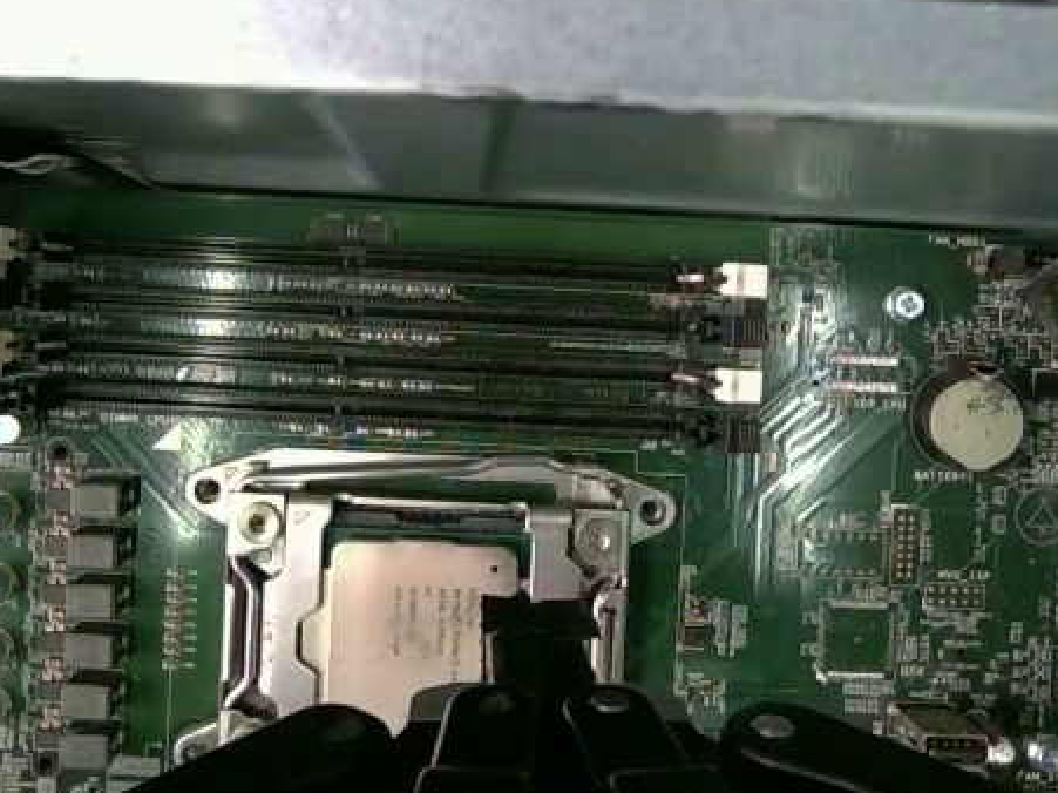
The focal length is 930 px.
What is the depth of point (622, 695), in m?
0.12
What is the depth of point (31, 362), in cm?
18.6
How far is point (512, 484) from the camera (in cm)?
19.4
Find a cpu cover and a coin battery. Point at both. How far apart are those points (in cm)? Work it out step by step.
Cpu cover: at (273, 604), depth ≈ 19.0 cm
Coin battery: at (970, 428), depth ≈ 19.2 cm
Gap across the image ≈ 14.9 cm
Depth gap = 19.2 − 19.0 = 0.2 cm
Total distance = √(gap across the image² + depth gap²) = √(14.9² + 0.2²) = 14.9 cm
